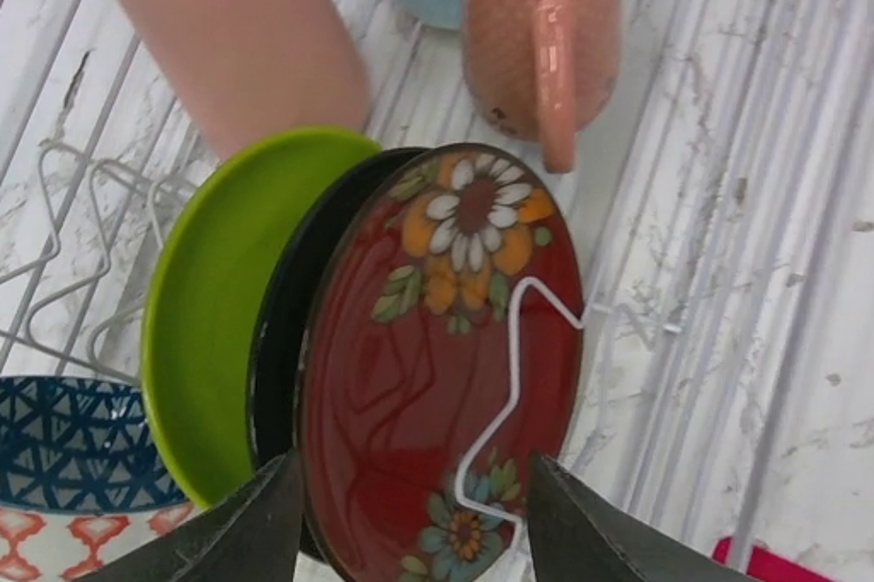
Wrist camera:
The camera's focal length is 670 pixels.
the patterned bowl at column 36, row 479 along-axis offset from the fingertips: 6.9 cm
the green plate at column 232, row 232 or the red flowered plate at column 402, row 376 nearest fingertips: the red flowered plate
the patterned bowl horizontal side vs hand: left
the black plate at column 297, row 276 lateral offset from the fingertips: left 3.1 cm
the black plate at column 297, row 276 distance from viewpoint: 18.0 cm
